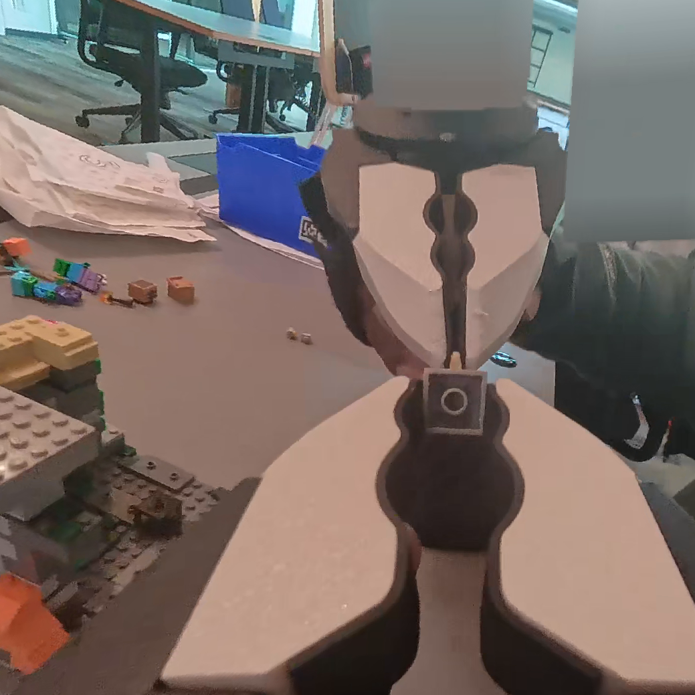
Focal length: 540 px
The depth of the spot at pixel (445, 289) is 150mm.
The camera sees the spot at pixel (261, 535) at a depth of 82mm.
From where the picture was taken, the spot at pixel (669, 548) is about 69mm away.
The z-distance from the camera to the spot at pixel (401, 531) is 79mm.
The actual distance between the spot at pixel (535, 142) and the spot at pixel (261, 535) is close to 187mm.
